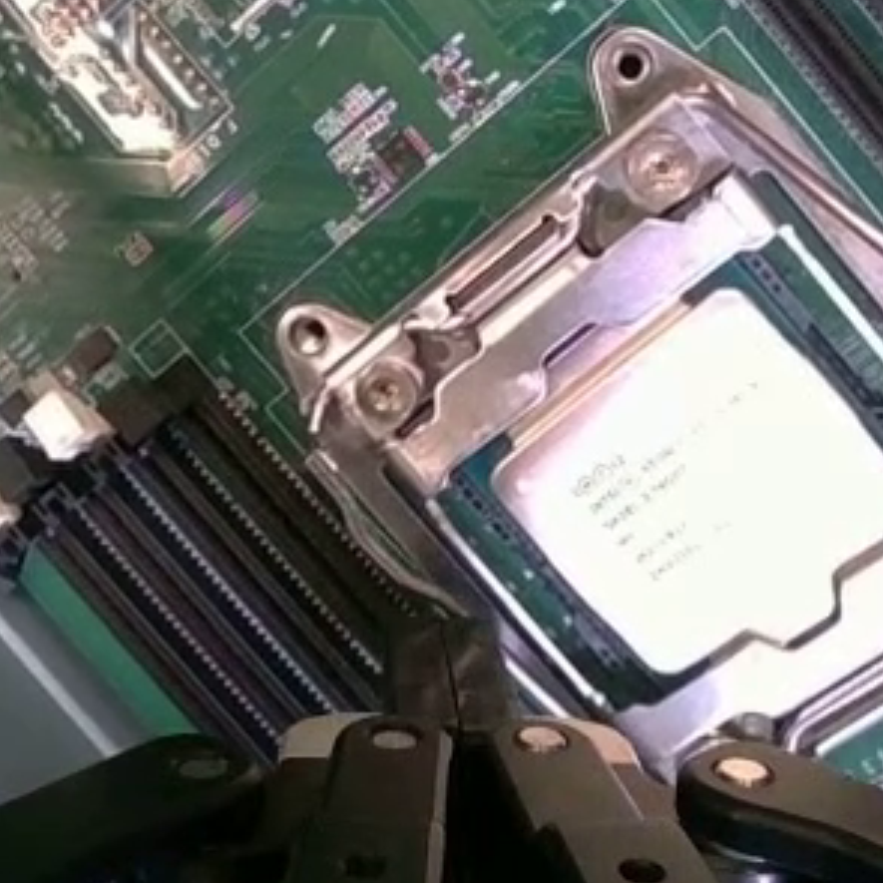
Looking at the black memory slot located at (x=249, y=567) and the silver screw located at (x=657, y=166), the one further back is the black memory slot.
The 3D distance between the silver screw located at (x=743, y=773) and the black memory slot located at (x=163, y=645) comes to 0.095m.
